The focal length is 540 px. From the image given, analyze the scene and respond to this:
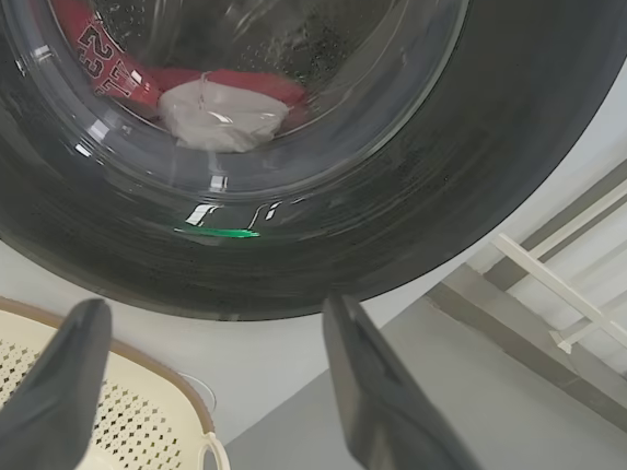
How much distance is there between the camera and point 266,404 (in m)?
0.56

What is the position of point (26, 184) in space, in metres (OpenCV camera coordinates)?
(-0.194, -0.034, 0.333)

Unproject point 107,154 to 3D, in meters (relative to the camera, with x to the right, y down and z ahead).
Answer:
(-0.150, -0.059, 0.370)

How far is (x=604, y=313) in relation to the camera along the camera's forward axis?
1595 millimetres

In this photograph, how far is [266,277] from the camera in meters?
0.39

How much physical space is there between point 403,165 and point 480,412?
39.16 inches

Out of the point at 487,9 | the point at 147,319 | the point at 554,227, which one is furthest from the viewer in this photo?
the point at 554,227

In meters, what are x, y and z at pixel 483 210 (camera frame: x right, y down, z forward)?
(0.109, -0.016, 0.376)

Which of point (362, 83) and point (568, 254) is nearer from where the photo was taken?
point (362, 83)

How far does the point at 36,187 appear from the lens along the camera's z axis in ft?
1.10

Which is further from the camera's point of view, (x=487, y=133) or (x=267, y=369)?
(x=267, y=369)

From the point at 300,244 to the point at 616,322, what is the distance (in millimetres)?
1505

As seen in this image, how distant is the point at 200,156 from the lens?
427mm

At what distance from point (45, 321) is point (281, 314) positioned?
21.4 centimetres

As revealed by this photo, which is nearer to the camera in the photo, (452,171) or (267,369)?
(452,171)

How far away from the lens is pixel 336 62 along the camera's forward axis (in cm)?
42.2

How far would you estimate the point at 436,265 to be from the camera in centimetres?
39.9

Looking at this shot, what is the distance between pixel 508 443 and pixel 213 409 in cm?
85.7

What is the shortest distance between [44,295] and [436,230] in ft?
1.08

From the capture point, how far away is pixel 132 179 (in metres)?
0.38

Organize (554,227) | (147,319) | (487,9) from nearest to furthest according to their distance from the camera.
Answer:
(487,9) → (147,319) → (554,227)

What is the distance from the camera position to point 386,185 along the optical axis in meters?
0.37

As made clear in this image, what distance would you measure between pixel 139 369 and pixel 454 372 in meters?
0.93
